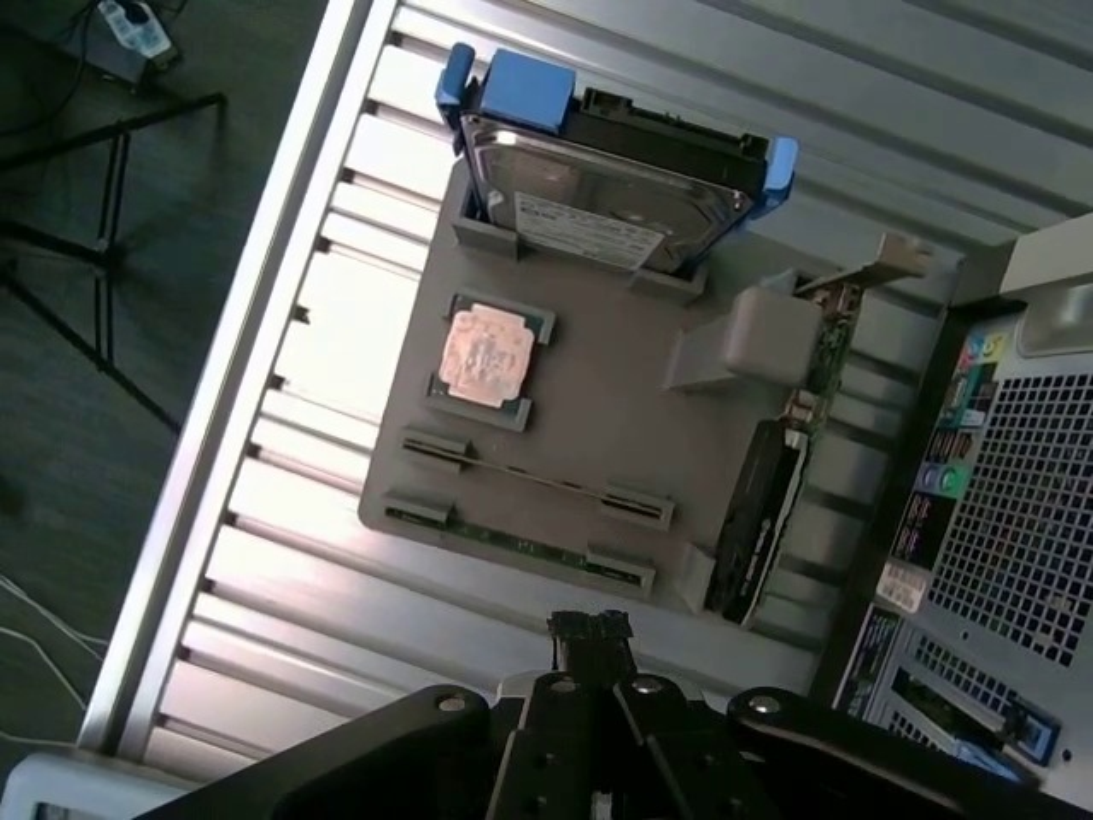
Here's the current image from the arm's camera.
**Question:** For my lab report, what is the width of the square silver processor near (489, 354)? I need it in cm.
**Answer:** My estimate is 4.3 cm.

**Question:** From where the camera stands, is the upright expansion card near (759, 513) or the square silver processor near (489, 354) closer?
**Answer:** the upright expansion card

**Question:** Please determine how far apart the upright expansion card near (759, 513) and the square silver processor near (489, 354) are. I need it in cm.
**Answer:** Roughly 15.3 cm.

